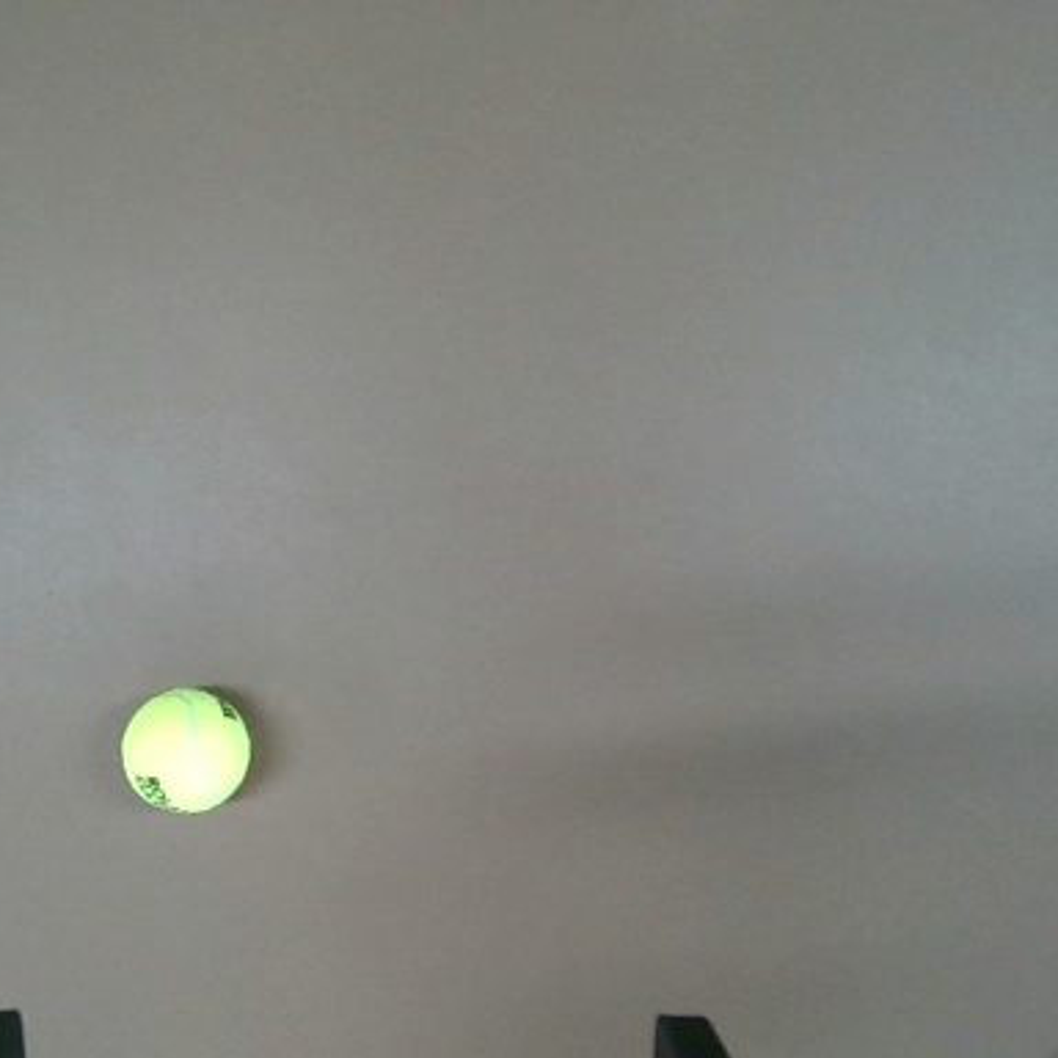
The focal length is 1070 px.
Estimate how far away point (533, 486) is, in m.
0.60
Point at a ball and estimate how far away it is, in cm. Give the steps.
Location: (185, 742)
Endpoints: (122, 750), (249, 750)
Span in pixels = 249 - 122 = 127 px
Actual span ≈ 6.8 cm
Distance = focal length * actual span / span in pixels = 1070 * 6.8 / 127 = 57.3 cm
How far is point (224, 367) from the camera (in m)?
0.59
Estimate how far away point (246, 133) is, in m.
0.58
